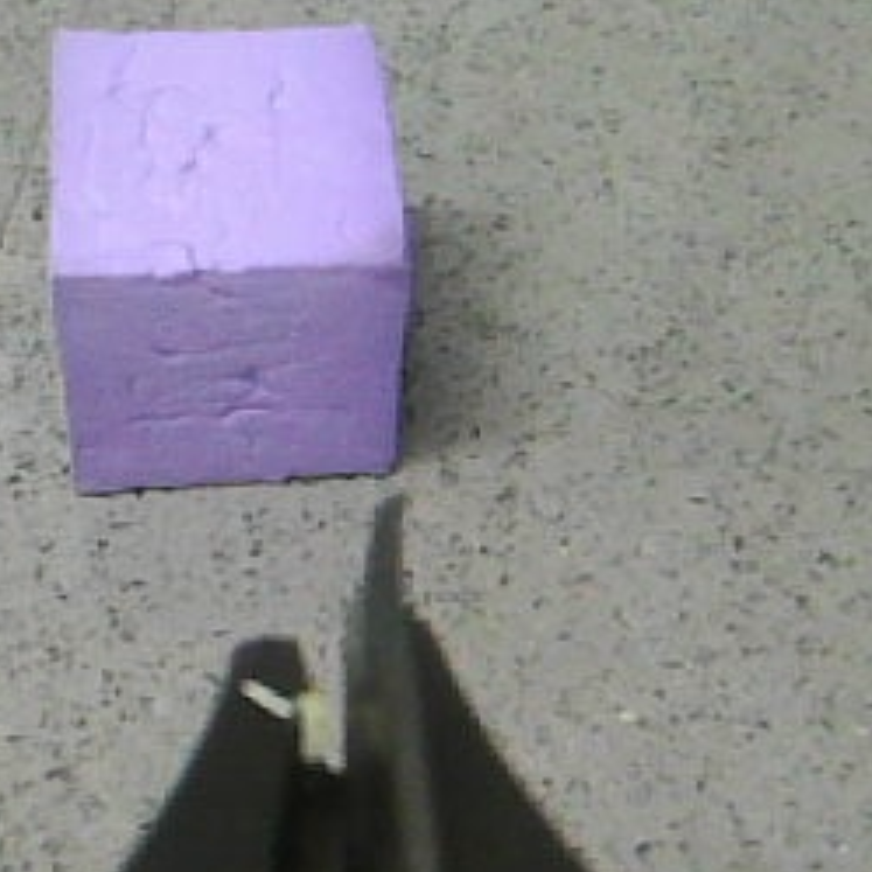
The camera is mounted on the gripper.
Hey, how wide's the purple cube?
about 5.7 cm
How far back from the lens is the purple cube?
about 28.2 cm
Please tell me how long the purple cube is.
about 8.0 cm
